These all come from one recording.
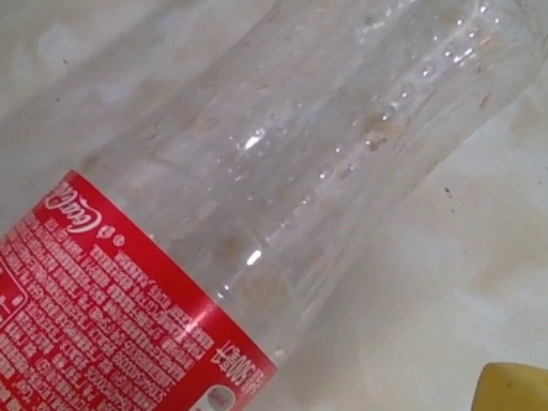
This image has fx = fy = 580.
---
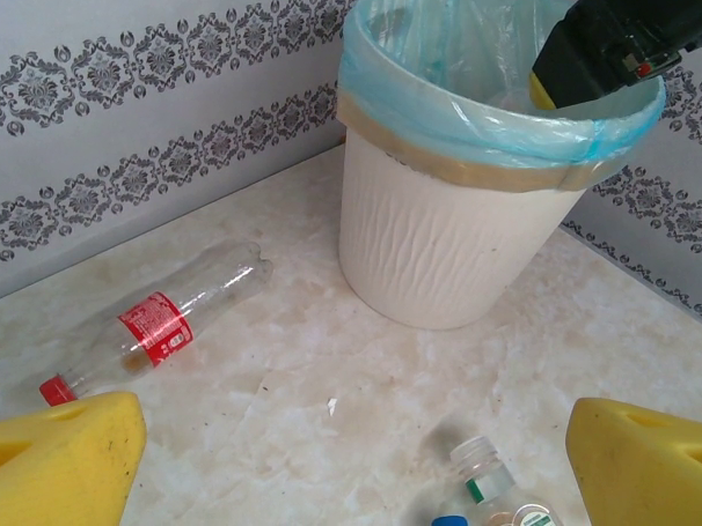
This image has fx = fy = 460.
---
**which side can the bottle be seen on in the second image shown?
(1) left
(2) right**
1

